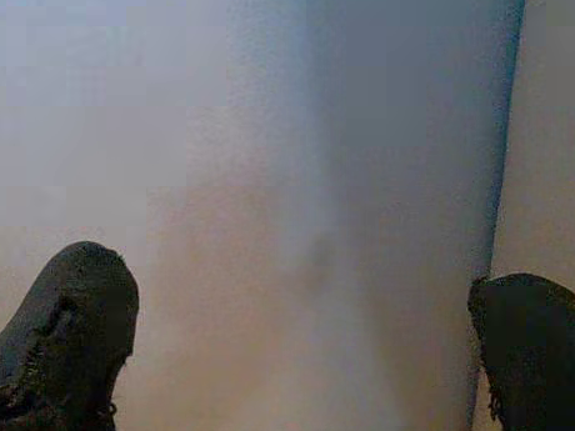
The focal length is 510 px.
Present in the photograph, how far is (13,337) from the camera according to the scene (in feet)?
0.22

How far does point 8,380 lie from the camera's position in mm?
59

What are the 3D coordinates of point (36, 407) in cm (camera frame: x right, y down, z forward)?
(-3.1, 2.4, 5.9)

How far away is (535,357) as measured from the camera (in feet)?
0.27

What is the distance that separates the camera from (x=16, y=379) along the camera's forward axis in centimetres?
6.0

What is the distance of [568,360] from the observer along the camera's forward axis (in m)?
0.07

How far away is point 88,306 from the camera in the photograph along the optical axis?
75 millimetres

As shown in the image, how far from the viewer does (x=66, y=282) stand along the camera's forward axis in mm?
79

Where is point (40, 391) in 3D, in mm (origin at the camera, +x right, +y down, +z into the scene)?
(-31, 22, 61)

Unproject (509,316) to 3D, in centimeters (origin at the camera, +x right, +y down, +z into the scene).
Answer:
(3.9, 1.8, 9.0)

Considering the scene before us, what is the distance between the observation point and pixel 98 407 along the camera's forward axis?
0.240ft

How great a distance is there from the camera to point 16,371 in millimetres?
61
